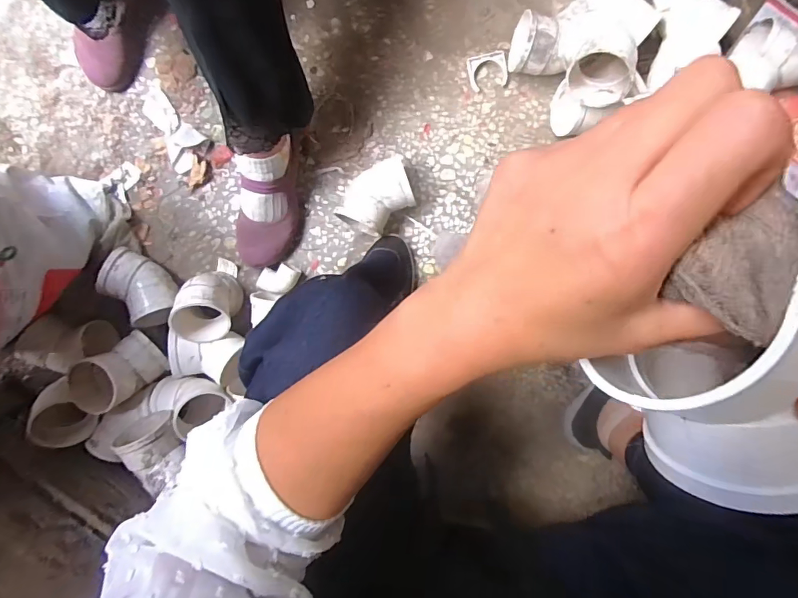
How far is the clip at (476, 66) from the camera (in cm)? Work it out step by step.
Opposite edges: (467, 75), (507, 67)
Real size ≈ 6.5 cm
Size in pixels = √((507 - 467)² + (75 - 67)²) = 41 px
Focal length ≈ 440 px
Distance from the camera = focal length × real size / size in pixels = 440 × 6.5 / 41 = 69.8 cm
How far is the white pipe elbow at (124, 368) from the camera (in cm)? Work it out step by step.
Opposite edges: (71, 401), (156, 346)
Real size ≈ 14.9 cm
Size in pixels = √((156 - 71)² + (401 - 346)²) = 101 px
Distance from the camera = focal length × real size / size in pixels = 440 × 14.9 / 101 = 64.9 cm
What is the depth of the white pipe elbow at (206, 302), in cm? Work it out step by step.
Opposite edges: (172, 307), (242, 306)
Real size ≈ 10.7 cm
Size in pixels = √((242 - 172)² + (307 - 306)²) = 70 px
Distance from the camera = focal length × real size / size in pixels = 440 × 10.7 / 70 = 67.3 cm
